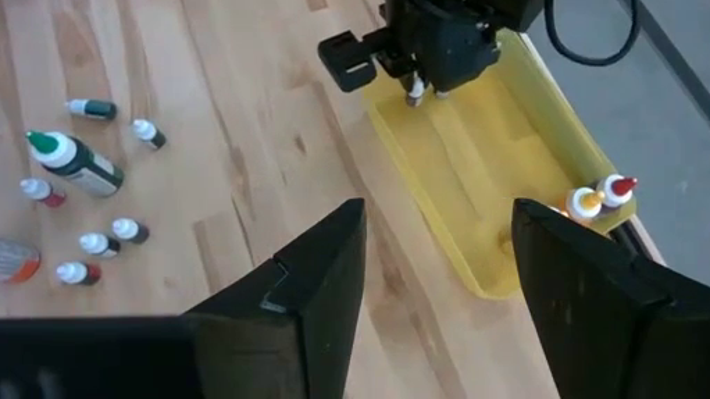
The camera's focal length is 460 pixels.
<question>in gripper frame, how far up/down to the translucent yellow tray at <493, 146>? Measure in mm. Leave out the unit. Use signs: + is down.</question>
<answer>129</answer>
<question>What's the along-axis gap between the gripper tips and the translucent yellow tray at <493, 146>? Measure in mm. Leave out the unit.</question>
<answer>392</answer>
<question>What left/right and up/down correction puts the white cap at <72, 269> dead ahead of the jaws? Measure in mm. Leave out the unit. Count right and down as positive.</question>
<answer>-299, 181</answer>
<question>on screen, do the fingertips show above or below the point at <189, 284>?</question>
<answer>above</answer>
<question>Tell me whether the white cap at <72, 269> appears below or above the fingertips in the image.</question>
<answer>below</answer>
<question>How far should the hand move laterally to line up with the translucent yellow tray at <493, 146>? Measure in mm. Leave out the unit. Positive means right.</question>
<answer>90</answer>
